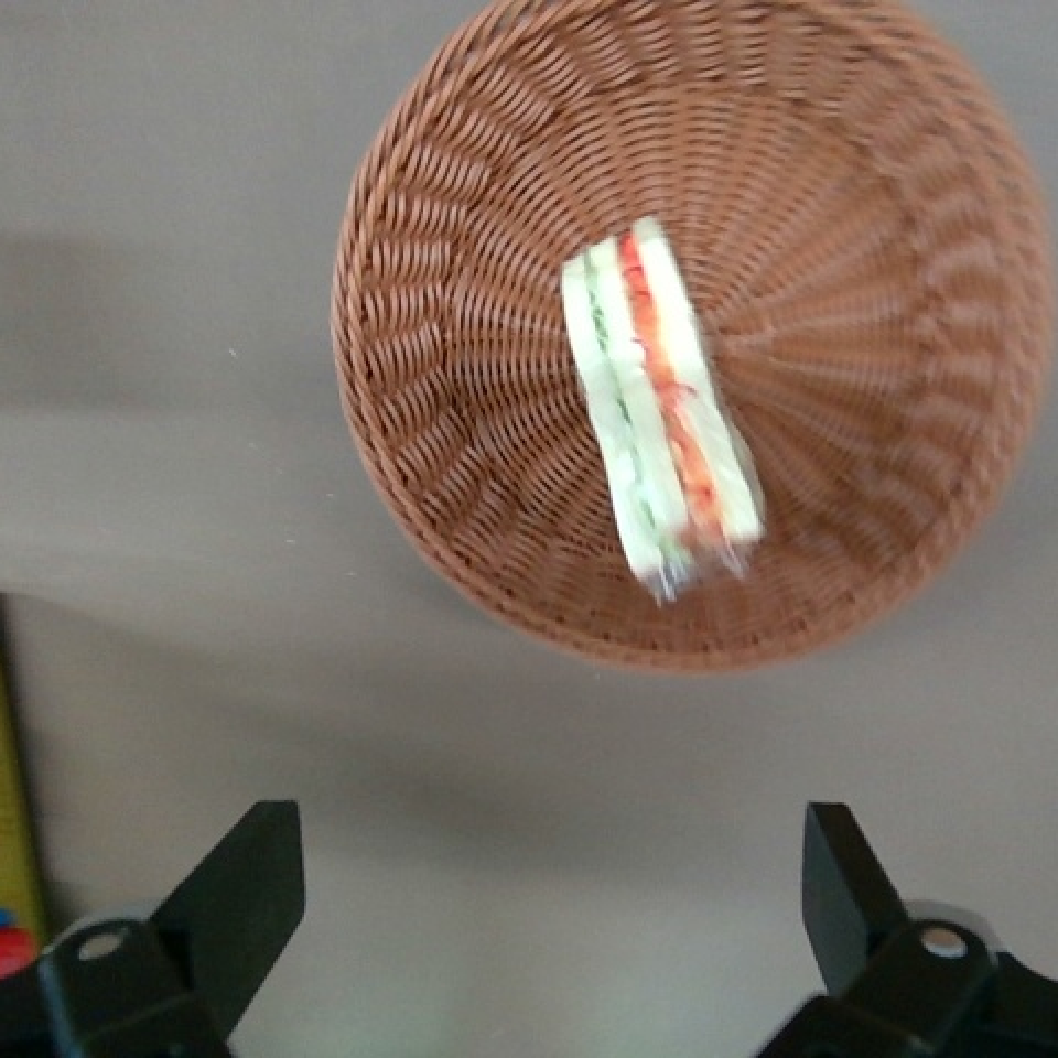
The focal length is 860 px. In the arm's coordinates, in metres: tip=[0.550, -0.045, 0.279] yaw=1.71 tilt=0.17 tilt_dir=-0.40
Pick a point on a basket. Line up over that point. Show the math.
Basket: pixel (880, 265)
Spot straight below the gripper: (623, 556)
Gap right in the image ≈ 0.105 m
Gap up in the image ≈ 0.099 m
Image right, in the arm's axes = (cos(yaw), sin(yaw)) = (cos(1.71), sin(1.71)) = (-0.139, 0.990)
Image up, in the arm's axes = (-sin(yaw), cos(yaw)) = (-0.990, -0.139)
Move = gap right * image right + gap up * image up = 0.105 * (-0.139, 0.990) + 0.099 * (-0.990, -0.139) = (-0.113, 0.090) m
Target = tip + move = (0.550, -0.045) + (-0.113, 0.090) = (0.437, 0.045) m
Distance to move = sqrt((-0.113)^2 + 0.090^2) = 0.144 m
Lined up before moving (within 0.02 m)? 0.144 >= 0.02, so no
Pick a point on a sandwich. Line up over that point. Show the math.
Sandwich: pixel (657, 413)
Spot straight below the gripper: (623, 556)
Gap right in the image ≈ 0.011 m
Gap up in the image ≈ 0.047 m
Image right, in the arm's axes = (cos(yaw), sin(yaw)) = (cos(1.71), sin(1.71)) = (-0.139, 0.990)
Image up, in the arm's axes = (-sin(yaw), cos(yaw)) = (-0.990, -0.139)
Move = gap right * image right + gap up * image up = 0.011 * (-0.139, 0.990) + 0.047 * (-0.990, -0.139) = (-0.048, 0.004) m
Target = tip + move = (0.550, -0.045) + (-0.048, 0.004) = (0.502, -0.041) m
Distance to move = sqrt((-0.048)^2 + 0.004^2) = 0.048 m
Lined up before moving (within 0.02 m)? 0.048 >= 0.02, so no
